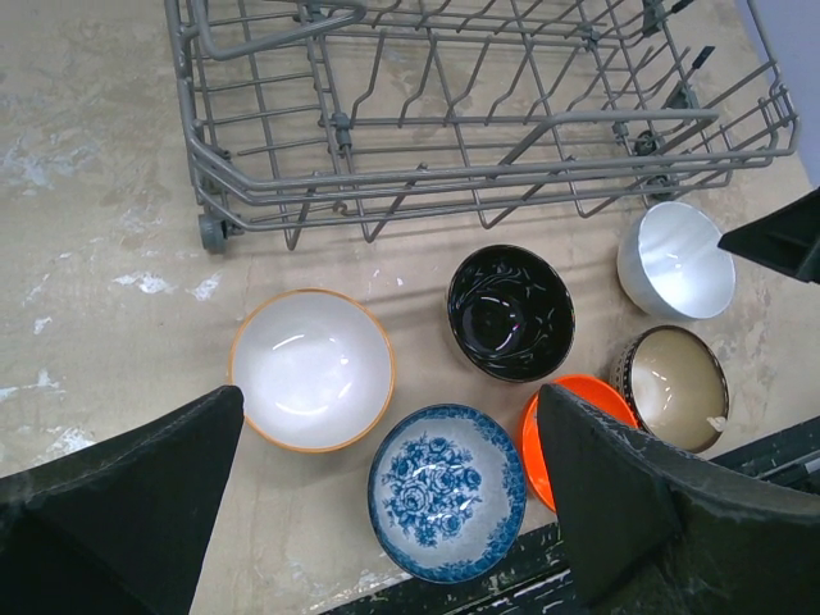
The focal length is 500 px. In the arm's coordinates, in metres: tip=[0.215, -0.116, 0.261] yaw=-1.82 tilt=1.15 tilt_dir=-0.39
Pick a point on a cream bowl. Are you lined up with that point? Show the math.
Cream bowl: pixel (311, 369)
Where the gripper would land if lowered vertically: (304, 435)
Offset right in the picture ~ 0.005 m
Offset up in the picture ~ 0.050 m
Picture right, in the arm's axes = (cos(yaw), sin(yaw)) = (cos(-1.82), sin(-1.82)) = (-0.247, -0.969)
Picture up, in the arm's axes = (-sin(yaw), cos(yaw)) = (0.969, -0.247)
Move = offset right * picture right + offset up * picture up = 0.005 * (-0.247, -0.969) + 0.050 * (0.969, -0.247) = (0.047, -0.017) m
Target = tip + move = (0.215, -0.116) + (0.047, -0.017) = (0.262, -0.133) m
Length of the move = sqrt(0.047**2 + (-0.017)**2) = 0.050 m
Lined up (within 0.02 m)? 0.050 >= 0.02, so no
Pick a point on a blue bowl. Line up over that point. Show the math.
Blue bowl: pixel (446, 491)
Where the gripper would land if lowered vertically: (304, 435)
Offset right in the picture ~ 0.117 m
Offset up in the picture ~ -0.038 m
Picture right, in the arm's axes = (cos(yaw), sin(yaw)) = (cos(-1.82), sin(-1.82)) = (-0.247, -0.969)
Picture up, in the arm's axes = (-sin(yaw), cos(yaw)) = (0.969, -0.247)
Move = offset right * picture right + offset up * picture up = 0.117 * (-0.247, -0.969) + (-0.038) * (0.969, -0.247) = (-0.066, -0.104) m
Target = tip + move = (0.215, -0.116) + (-0.066, -0.104) = (0.149, -0.220) m
Length of the move = sqrt((-0.066)**2 + (-0.104)**2) = 0.123 m
Lined up already (within 0.02 m)? 0.123 >= 0.02, so no
